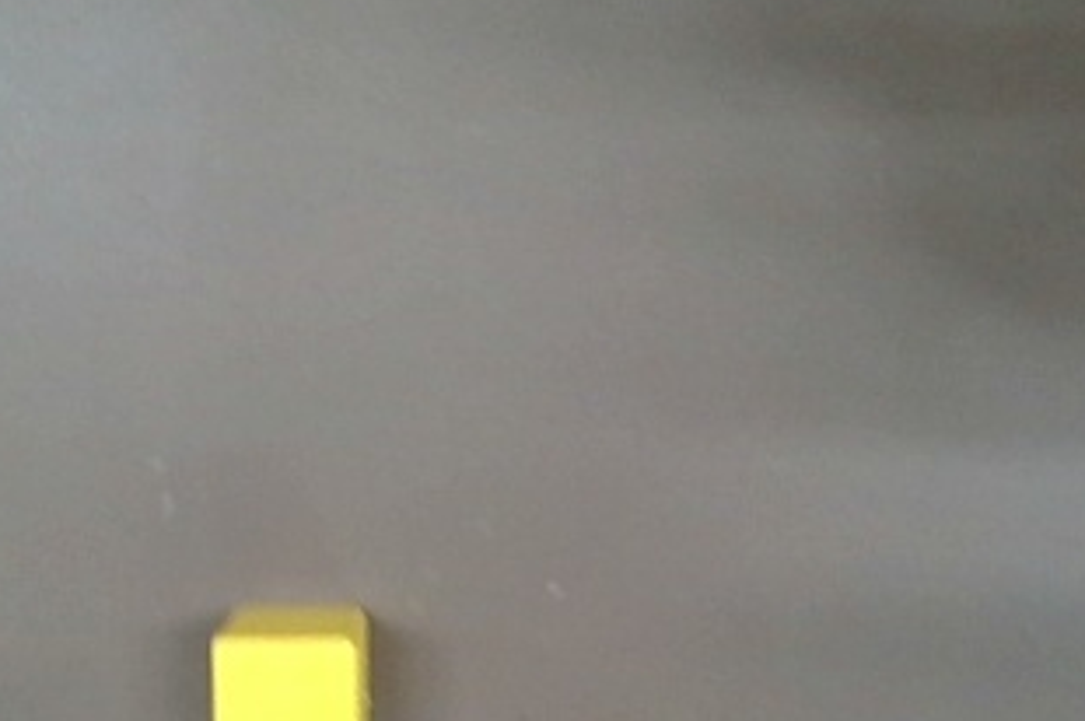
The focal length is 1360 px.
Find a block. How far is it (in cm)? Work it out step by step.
Location: (292, 701)
Opposite edges: (215, 694), (369, 694)
Size in pixels = 369 − 215 = 154 px
Real size ≈ 5.3 cm
Depth = focal length × real size ÷ size in pixels = 1360 × 5.3 ÷ 154 = 46.8 cm
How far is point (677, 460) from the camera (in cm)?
49.6
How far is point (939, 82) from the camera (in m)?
0.47
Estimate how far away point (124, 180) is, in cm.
49.7
